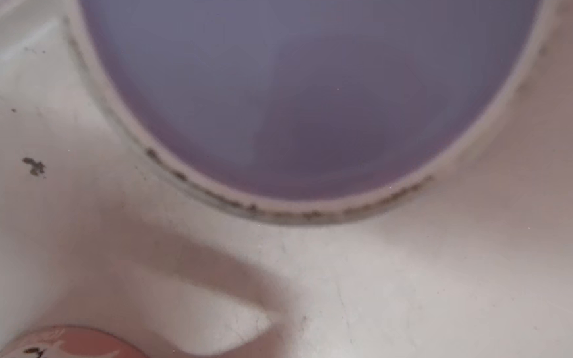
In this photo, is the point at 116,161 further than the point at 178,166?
Yes

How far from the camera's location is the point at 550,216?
0.15 meters

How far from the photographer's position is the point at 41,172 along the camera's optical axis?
0.16 meters

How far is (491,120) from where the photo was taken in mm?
62

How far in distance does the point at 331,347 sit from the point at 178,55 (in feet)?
0.41

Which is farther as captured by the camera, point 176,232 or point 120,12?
point 176,232

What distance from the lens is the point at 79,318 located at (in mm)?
170

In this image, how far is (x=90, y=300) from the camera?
0.17 metres

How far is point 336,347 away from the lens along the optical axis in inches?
6.39

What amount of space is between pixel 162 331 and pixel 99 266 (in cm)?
3.3

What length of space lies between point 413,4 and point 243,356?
13.9 cm

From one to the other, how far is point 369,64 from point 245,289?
4.52 inches

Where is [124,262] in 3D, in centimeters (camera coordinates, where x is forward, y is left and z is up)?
(16.4, 6.0, -2.9)

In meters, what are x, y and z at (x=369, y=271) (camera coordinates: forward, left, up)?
(0.156, -0.029, -0.031)

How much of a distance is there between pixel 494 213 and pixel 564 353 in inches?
2.16

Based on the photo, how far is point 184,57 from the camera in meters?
0.07

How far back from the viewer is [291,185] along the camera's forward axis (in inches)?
2.65

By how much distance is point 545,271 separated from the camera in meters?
0.15

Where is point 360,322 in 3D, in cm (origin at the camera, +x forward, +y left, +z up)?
(16.0, -2.7, -4.9)
